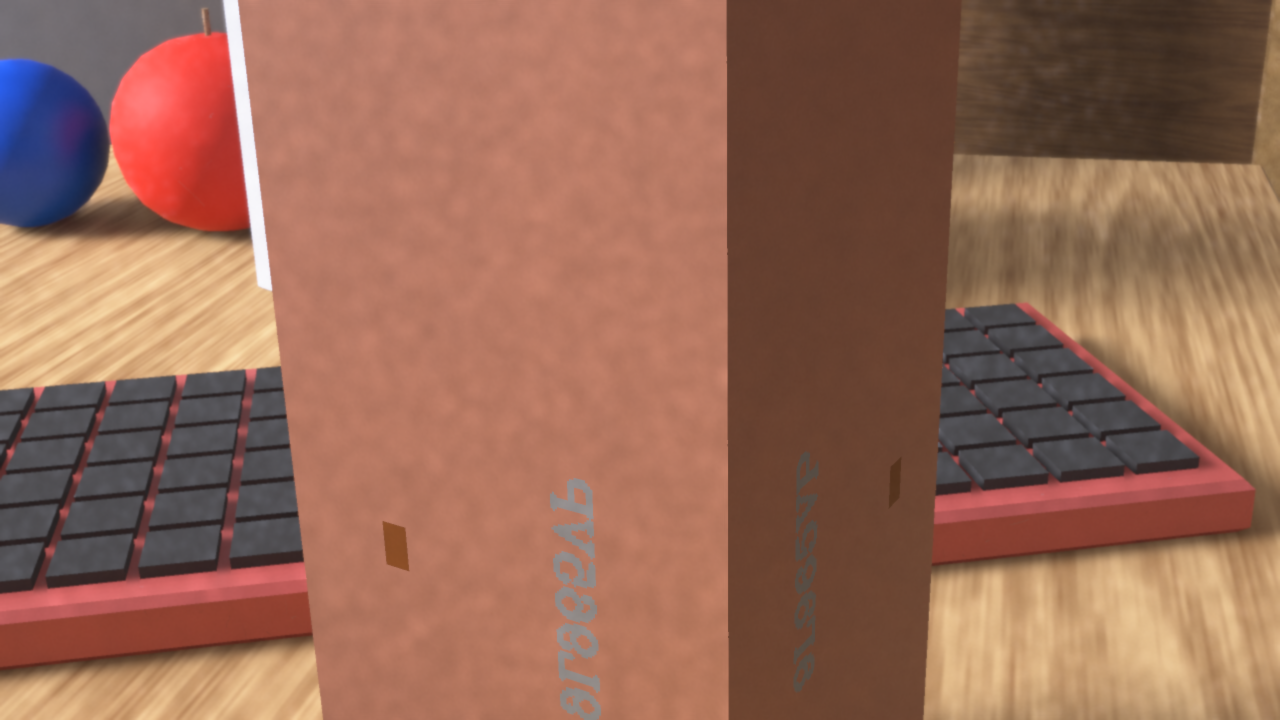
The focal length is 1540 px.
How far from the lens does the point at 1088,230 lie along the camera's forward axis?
23.28 inches

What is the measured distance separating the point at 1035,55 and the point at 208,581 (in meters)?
2.694

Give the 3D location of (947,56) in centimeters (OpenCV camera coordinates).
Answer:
(4.2, -4.1, 21.0)

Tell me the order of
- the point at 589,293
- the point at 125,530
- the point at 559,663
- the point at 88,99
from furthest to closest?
the point at 88,99, the point at 125,530, the point at 559,663, the point at 589,293

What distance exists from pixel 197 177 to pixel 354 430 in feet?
1.316

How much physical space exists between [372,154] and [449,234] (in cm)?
1.4

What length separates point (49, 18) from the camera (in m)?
3.201

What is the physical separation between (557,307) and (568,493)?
2.4 centimetres

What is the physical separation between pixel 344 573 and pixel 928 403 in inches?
3.47

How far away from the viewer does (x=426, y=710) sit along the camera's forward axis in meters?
0.216

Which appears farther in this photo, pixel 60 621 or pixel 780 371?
pixel 60 621

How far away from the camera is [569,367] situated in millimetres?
182

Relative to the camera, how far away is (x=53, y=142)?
596mm

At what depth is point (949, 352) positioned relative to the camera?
43.3 cm

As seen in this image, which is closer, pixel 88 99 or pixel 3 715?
pixel 3 715

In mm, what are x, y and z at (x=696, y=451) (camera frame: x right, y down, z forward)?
(6, 10, 176)

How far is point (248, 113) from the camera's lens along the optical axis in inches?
20.58

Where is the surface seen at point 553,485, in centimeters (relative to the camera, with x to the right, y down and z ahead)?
(-1.1, 1.5, 18.9)

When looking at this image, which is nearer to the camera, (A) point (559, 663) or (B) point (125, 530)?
(A) point (559, 663)

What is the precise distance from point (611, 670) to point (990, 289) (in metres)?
0.365

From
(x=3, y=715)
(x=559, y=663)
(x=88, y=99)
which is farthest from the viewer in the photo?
(x=88, y=99)

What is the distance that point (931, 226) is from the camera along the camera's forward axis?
0.711ft

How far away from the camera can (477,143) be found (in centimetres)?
17.8
